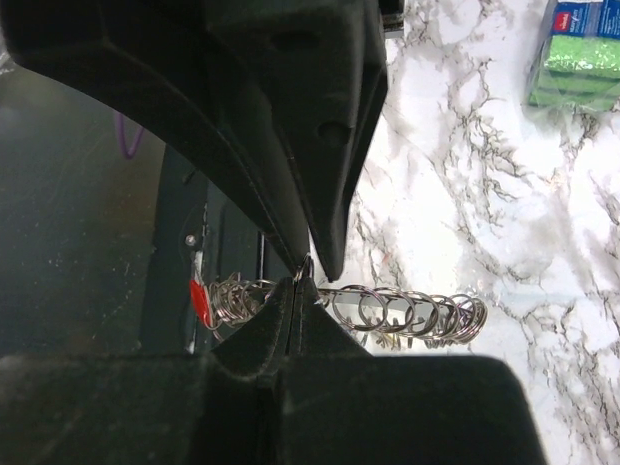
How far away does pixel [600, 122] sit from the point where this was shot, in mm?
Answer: 380
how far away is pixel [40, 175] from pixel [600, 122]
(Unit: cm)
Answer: 65.1
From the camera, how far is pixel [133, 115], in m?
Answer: 0.084
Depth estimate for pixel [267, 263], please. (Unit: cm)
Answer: 40.3
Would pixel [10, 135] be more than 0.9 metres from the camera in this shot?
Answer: no
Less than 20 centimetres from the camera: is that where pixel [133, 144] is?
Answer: no
